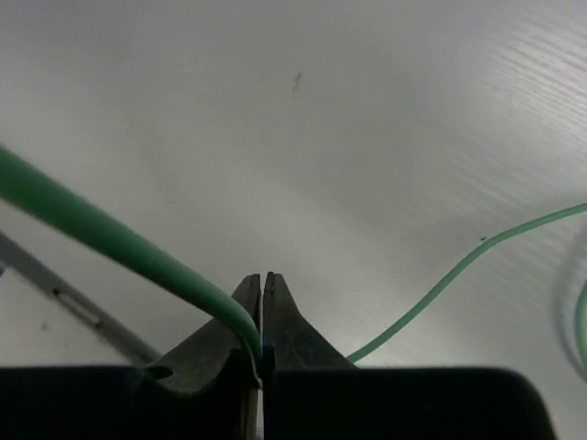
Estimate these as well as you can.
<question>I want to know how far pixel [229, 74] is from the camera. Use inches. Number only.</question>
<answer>10.3</answer>
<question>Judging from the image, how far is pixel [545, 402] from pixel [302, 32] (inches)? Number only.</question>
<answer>9.1</answer>
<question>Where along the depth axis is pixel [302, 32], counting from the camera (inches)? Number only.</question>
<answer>9.9</answer>
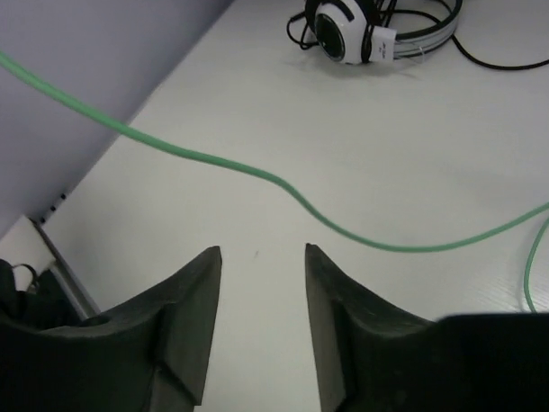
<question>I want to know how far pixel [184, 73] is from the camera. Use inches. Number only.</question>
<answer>27.2</answer>
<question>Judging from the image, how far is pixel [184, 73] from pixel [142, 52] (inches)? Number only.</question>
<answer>4.6</answer>
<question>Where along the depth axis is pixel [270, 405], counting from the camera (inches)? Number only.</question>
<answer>13.2</answer>
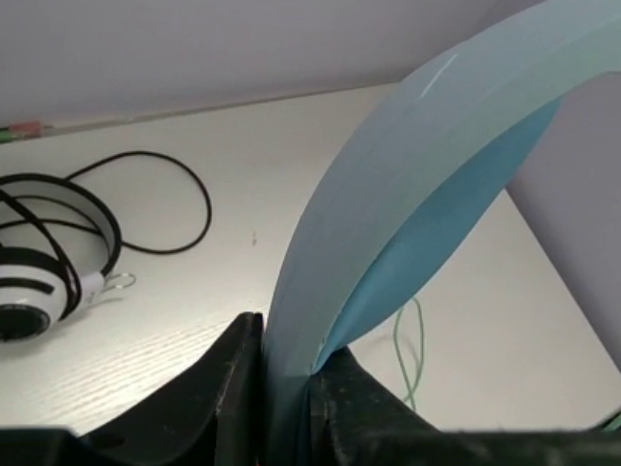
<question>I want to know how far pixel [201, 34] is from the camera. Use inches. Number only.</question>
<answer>27.3</answer>
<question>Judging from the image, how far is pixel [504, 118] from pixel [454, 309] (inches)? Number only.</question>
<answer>29.2</answer>
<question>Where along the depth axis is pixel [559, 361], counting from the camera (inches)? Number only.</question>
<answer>33.1</answer>
